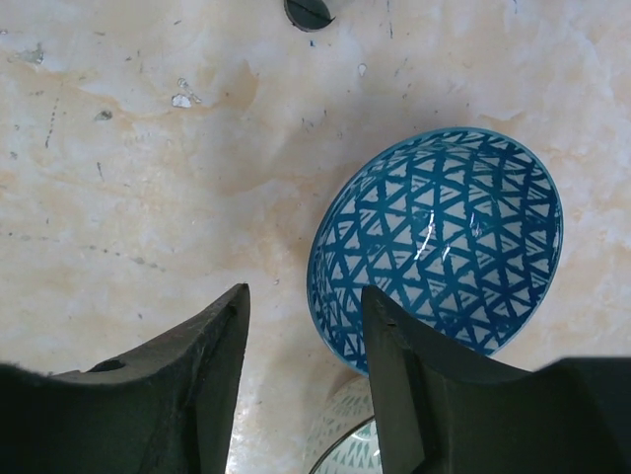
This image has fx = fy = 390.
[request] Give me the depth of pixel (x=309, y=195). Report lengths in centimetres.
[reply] 19.6 cm.
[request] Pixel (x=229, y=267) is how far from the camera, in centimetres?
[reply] 20.0 cm.
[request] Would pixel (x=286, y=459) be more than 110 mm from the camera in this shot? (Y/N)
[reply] Y.
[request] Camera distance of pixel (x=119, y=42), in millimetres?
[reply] 156 mm.
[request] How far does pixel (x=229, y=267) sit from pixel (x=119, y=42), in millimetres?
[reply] 110 mm.
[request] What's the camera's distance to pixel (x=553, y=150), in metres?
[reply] 0.220 m.
